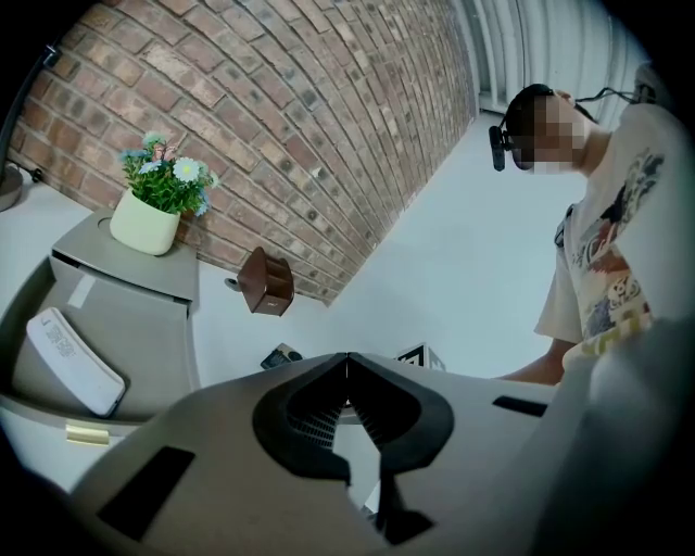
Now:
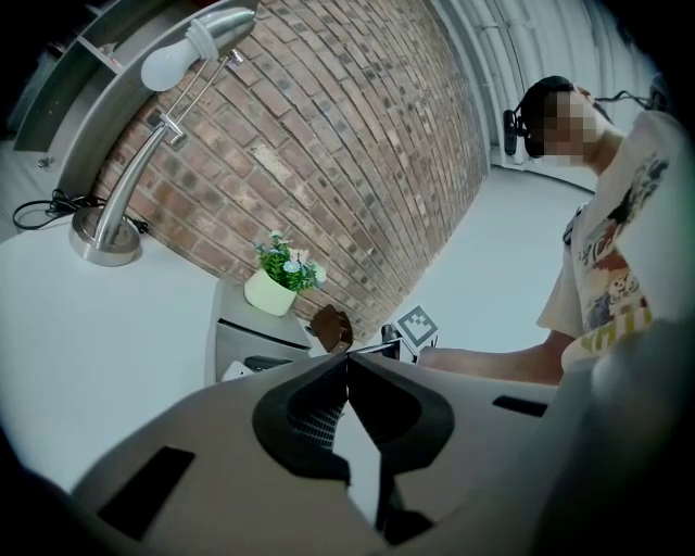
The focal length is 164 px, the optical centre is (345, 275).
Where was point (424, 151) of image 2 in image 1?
[391, 57]
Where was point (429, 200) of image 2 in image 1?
[402, 118]
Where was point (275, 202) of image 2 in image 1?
[166, 106]
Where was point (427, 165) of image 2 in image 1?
[397, 74]
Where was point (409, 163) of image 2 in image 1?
[370, 64]
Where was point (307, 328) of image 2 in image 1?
[230, 281]
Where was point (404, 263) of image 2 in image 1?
[371, 198]
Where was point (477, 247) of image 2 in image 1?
[463, 188]
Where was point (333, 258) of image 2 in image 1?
[257, 179]
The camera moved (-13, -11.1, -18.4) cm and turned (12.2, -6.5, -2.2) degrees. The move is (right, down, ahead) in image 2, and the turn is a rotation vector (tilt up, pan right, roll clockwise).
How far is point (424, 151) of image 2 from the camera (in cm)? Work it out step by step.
Match in image 1: (391, 57)
Lens distortion: too large to triangulate
Depth by eye ≈ 60.9 cm
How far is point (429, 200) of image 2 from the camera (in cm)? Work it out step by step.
Match in image 1: (402, 118)
Lens distortion: too large to triangulate
Depth by eye ≈ 76.8 cm
